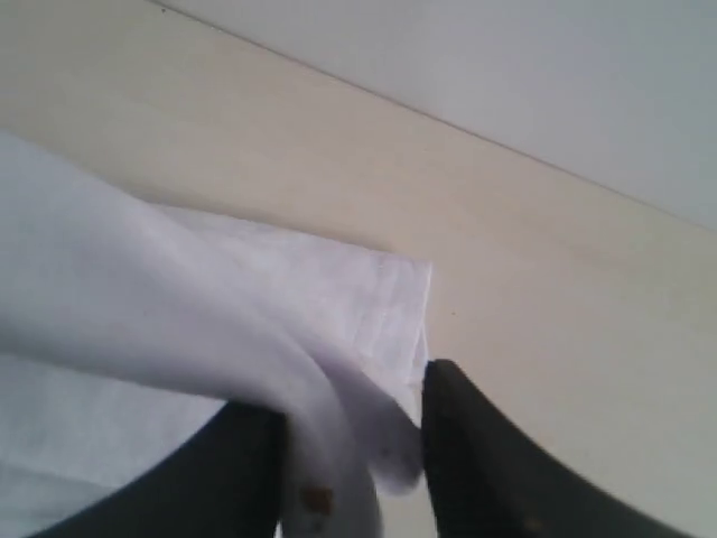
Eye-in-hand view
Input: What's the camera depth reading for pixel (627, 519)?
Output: 6.4 centimetres
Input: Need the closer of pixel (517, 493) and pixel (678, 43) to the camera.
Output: Pixel (517, 493)
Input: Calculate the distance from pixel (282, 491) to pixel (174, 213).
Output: 14.8 centimetres
